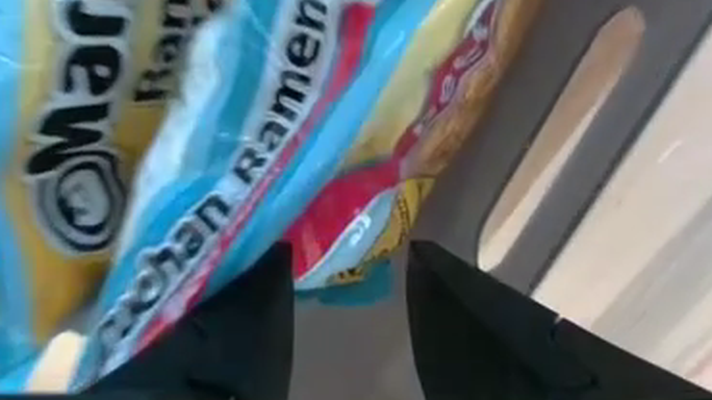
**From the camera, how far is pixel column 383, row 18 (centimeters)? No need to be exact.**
8 cm

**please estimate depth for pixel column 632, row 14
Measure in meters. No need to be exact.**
0.17 m

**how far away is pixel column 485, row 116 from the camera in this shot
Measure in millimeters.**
187 mm

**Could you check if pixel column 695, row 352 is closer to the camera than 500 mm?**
yes

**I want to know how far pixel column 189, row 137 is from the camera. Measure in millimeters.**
90 mm

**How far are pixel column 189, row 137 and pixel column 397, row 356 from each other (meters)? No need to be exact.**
0.15 m

